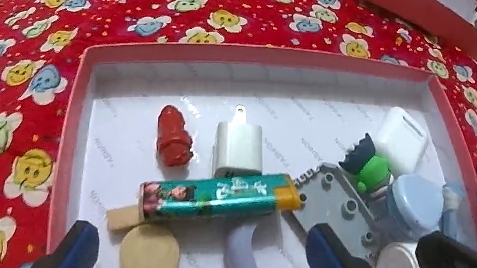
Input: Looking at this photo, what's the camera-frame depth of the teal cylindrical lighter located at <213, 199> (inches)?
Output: The teal cylindrical lighter located at <213, 199> sits about 5.7 inches away.
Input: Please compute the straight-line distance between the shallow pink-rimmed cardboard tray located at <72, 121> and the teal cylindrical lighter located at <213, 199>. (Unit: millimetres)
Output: That's roughly 87 millimetres.
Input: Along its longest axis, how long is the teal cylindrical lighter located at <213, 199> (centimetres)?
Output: It's 7.8 centimetres long.
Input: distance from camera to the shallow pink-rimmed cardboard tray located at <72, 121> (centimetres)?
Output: About 15.9 centimetres from the camera.
